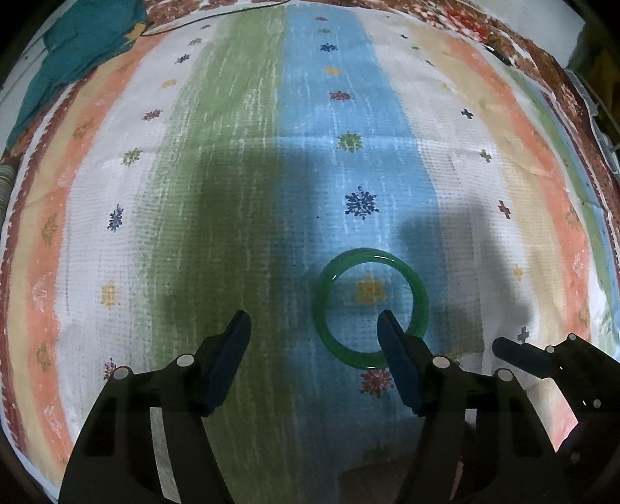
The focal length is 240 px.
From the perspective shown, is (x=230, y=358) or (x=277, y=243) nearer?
(x=230, y=358)

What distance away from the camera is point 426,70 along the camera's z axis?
213 mm

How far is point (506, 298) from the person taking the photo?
14.6cm

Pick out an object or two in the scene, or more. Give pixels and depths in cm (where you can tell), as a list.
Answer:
- bedspread (233, 163): 15.8 cm
- green bangle (371, 308)

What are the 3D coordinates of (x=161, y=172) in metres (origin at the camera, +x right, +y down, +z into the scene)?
(-0.120, -0.065, 0.150)

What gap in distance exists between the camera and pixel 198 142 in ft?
0.526

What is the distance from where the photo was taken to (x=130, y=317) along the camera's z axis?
121 mm

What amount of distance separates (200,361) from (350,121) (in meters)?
0.196

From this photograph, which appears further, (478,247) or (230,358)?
(478,247)

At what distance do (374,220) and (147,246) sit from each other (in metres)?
0.157

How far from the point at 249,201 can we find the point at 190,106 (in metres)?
0.130

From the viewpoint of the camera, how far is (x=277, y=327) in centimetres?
13.3

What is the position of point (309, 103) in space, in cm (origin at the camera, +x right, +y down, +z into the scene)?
(-0.4, -13.4, 17.9)

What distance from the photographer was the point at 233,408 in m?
0.114

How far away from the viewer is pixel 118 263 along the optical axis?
0.129m

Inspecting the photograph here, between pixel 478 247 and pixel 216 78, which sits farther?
pixel 216 78

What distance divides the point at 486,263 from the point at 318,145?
0.526ft

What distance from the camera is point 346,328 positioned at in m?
0.137
